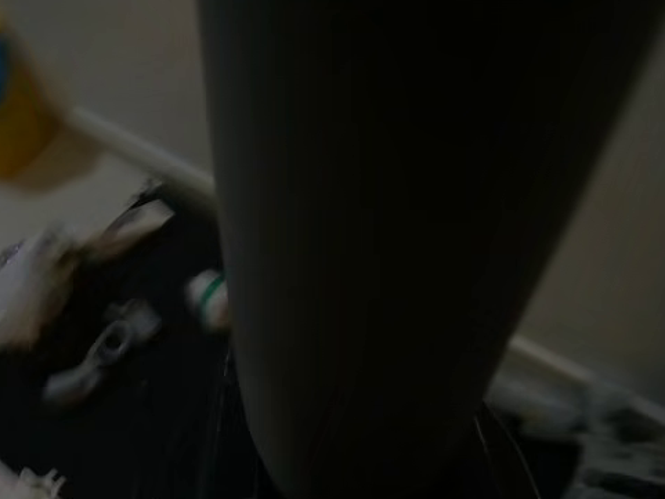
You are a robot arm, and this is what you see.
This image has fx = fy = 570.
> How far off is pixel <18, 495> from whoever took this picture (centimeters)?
Approx. 41.2 cm.
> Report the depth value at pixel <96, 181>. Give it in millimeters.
Approx. 636 mm.
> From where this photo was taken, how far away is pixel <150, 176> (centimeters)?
Approx. 62.7 cm.
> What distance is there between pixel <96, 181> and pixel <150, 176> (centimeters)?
Approx. 6.8 cm.
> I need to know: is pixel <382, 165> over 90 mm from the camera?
No.
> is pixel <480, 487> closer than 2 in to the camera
No.
